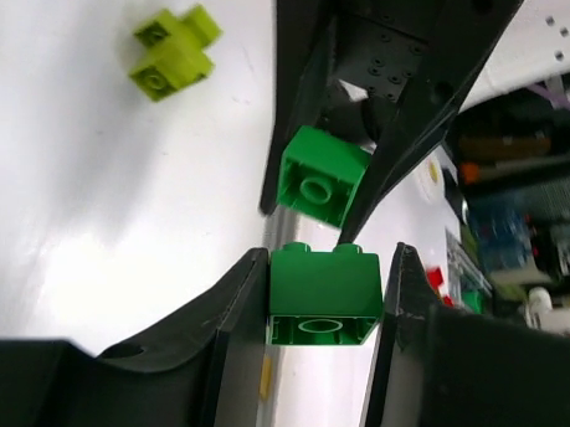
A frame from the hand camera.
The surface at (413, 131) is twenty-five centimetres above the table.
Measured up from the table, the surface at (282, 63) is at twenty-one centimetres.
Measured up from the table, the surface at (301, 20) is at twenty-two centimetres.
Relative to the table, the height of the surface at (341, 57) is twenty-one centimetres.
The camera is thirty centimetres above the table.
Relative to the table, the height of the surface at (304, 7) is twenty-three centimetres.
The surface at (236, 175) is zero centimetres above the table.
